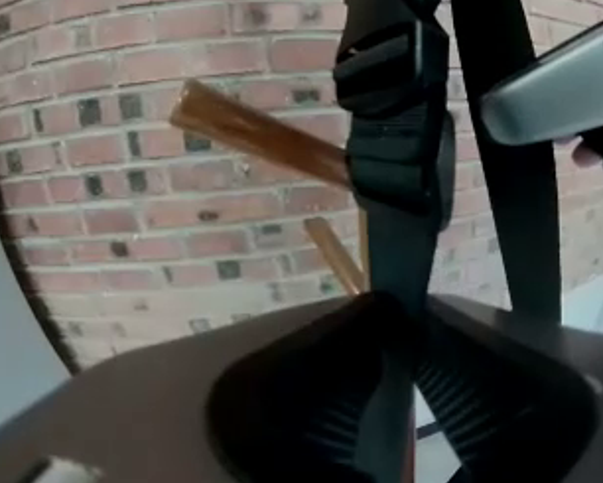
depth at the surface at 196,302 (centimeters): 60.5
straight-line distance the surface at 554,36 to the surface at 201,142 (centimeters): 70.6
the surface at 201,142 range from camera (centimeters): 45.9
